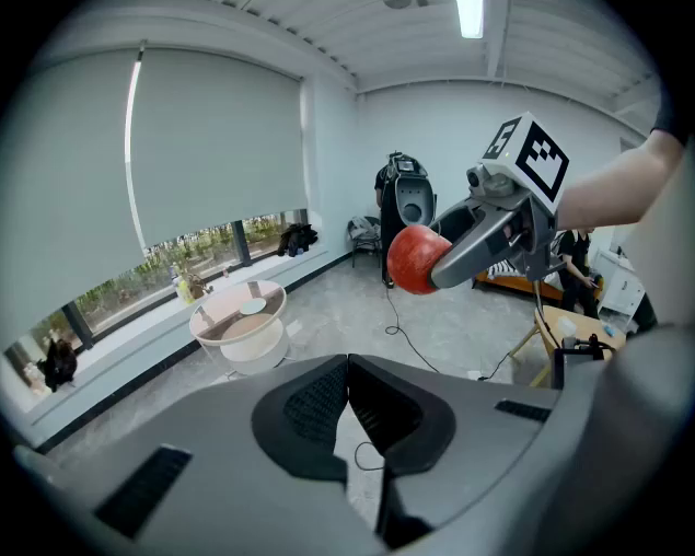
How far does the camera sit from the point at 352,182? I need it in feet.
8.2 feet
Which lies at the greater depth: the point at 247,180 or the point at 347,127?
the point at 347,127
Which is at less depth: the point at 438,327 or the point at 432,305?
the point at 438,327
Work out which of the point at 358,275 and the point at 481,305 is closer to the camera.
the point at 481,305
